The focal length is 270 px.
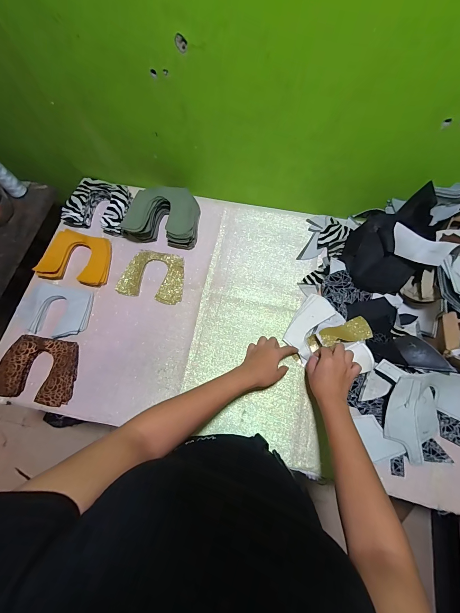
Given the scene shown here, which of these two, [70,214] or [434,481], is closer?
[434,481]

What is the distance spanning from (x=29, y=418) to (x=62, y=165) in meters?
1.21

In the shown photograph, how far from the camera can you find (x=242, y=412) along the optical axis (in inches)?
21.75

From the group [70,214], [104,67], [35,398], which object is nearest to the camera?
[104,67]

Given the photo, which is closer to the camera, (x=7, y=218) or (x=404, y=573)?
(x=404, y=573)

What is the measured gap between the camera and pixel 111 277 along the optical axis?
26.44 inches

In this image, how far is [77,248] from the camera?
2.230 ft

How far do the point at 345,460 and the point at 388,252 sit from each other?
41.6 centimetres

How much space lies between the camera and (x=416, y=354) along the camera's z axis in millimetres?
515

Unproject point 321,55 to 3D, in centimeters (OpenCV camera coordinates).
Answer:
(14.4, -39.3, 41.9)

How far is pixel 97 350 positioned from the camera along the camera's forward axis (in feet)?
2.00

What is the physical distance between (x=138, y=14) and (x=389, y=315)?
0.70 meters

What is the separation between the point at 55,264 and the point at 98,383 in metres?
0.32

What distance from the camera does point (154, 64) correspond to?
1.554 feet

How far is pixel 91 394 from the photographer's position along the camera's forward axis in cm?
57.8

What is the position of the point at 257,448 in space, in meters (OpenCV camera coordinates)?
(0.042, 0.215, 0.405)

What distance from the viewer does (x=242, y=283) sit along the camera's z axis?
2.151ft

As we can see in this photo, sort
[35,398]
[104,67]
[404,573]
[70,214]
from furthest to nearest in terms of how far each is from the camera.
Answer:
1. [70,214]
2. [35,398]
3. [104,67]
4. [404,573]

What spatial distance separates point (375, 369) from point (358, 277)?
202 mm

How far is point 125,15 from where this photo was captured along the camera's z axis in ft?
1.39

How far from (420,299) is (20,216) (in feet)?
3.37

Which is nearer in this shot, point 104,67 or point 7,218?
point 104,67

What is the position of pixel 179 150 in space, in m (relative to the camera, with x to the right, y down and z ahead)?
(-0.117, -0.365, 0.624)
